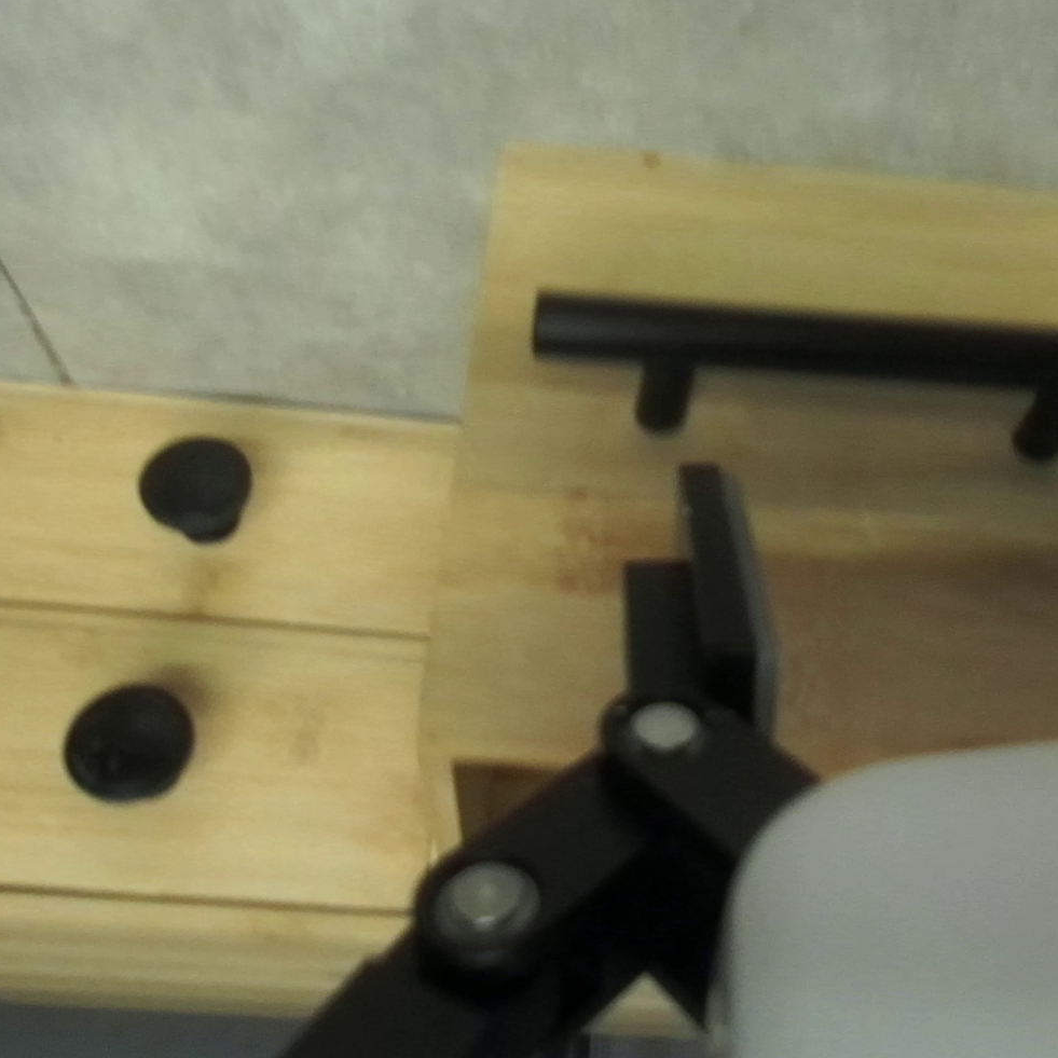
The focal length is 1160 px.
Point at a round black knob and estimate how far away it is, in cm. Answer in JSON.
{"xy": [196, 473], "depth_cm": 33.1}
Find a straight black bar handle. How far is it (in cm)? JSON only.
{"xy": [671, 335], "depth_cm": 20.7}
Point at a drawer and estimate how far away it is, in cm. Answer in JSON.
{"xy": [45, 534], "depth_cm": 34.1}
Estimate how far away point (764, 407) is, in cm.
23.7
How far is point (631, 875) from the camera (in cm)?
10.3
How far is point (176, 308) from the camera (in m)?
0.33
